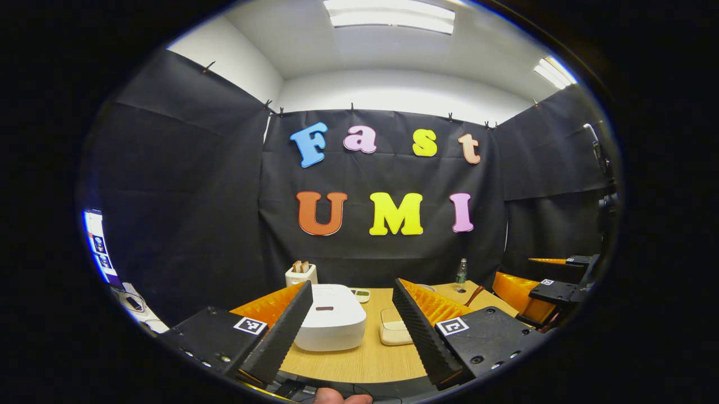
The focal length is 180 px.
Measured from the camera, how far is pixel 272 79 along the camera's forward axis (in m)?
1.38

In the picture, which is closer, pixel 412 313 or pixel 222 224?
pixel 412 313

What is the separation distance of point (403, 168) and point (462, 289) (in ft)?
2.94

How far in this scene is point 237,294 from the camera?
2.344 feet

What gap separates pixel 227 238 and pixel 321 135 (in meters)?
0.94

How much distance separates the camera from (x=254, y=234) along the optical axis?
928 millimetres

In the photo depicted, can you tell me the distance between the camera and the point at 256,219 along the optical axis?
0.96 metres

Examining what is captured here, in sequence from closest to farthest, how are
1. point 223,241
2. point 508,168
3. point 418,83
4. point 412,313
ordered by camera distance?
1. point 412,313
2. point 223,241
3. point 508,168
4. point 418,83

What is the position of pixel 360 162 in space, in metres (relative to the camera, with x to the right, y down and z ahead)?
(0.011, -0.307, 1.110)

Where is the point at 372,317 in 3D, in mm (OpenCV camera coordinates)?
(51, 511, 581)

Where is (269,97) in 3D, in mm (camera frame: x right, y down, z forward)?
(-968, -1319, 1432)

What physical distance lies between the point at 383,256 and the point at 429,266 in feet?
1.03

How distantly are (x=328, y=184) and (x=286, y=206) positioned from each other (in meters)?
0.30

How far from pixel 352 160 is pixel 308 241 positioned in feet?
2.08

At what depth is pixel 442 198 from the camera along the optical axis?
41.12 inches

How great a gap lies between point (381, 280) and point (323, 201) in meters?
0.65

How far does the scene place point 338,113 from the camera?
114.7 centimetres

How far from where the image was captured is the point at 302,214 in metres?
1.04

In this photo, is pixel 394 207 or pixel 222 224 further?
pixel 394 207

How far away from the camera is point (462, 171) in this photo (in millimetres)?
1032

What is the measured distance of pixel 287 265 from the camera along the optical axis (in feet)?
3.29

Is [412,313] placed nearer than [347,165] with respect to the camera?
Yes

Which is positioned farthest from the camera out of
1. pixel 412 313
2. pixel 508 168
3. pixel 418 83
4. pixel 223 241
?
pixel 418 83
